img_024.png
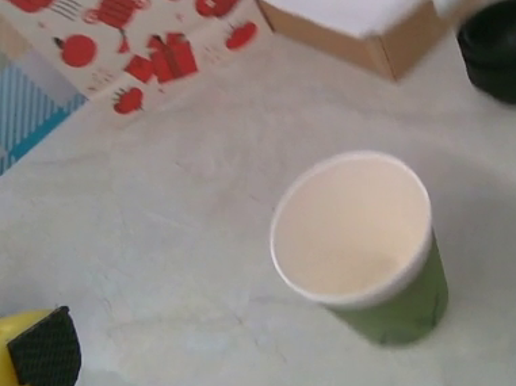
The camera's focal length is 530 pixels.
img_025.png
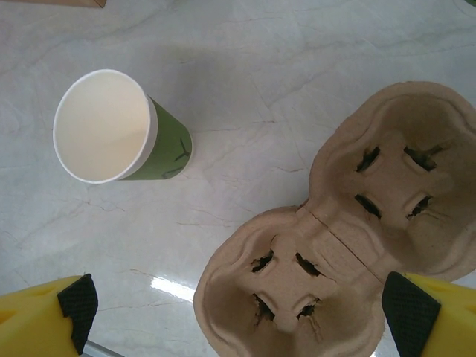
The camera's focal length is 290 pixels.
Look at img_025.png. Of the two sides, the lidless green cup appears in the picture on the left.
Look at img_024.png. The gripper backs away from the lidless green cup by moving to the left.
